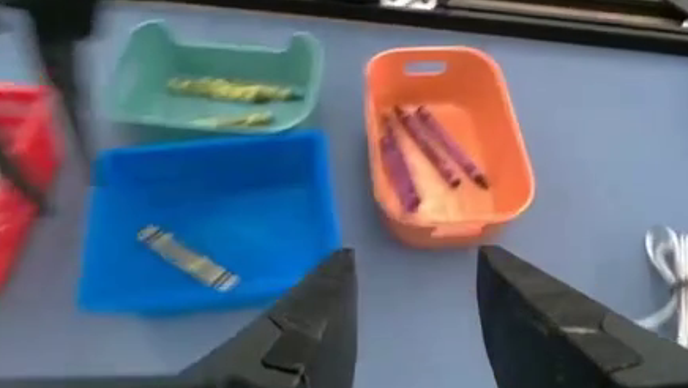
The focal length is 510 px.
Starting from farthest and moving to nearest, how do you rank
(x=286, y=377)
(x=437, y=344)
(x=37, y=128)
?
(x=37, y=128) → (x=437, y=344) → (x=286, y=377)

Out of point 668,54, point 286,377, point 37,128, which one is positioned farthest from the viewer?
point 668,54

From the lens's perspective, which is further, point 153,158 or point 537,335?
point 153,158

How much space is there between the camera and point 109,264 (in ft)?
1.049

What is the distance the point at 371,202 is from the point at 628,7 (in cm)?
35.0

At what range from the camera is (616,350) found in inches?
2.46

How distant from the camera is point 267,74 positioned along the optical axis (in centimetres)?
44.4

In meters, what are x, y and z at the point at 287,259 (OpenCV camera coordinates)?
(-0.039, 0.047, 0.368)

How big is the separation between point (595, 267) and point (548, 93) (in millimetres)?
170

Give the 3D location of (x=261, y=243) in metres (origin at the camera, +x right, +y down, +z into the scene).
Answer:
(-0.059, 0.036, 0.374)

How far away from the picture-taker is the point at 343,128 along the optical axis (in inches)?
17.09

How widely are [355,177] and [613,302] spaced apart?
20.9 centimetres

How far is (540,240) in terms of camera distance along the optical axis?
1.246 ft

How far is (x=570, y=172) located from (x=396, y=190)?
5.81 inches

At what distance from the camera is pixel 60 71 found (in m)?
0.200

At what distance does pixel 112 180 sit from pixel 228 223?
0.273 ft

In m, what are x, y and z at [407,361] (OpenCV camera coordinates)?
(0.042, 0.109, 0.333)

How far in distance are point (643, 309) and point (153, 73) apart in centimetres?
41.4

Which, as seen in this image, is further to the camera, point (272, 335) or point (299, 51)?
point (299, 51)

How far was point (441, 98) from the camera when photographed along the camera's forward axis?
435 millimetres

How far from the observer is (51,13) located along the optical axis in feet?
0.613

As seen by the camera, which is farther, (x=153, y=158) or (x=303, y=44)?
(x=303, y=44)

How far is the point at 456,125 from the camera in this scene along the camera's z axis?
0.431 m
